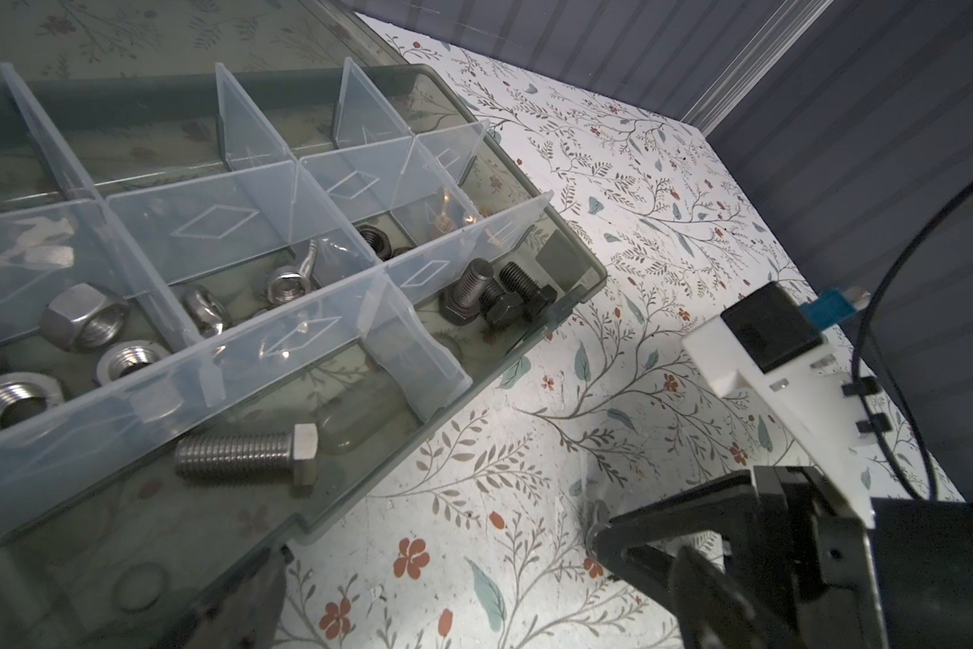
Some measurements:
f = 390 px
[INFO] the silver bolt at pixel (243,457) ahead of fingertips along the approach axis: 5 centimeters
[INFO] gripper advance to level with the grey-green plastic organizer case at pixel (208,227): 11 centimeters
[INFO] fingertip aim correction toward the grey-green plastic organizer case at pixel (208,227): 12 centimeters to the left; 5 centimeters up
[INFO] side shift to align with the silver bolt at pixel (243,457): 9 centimeters to the left
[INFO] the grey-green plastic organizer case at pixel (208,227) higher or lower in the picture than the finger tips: higher
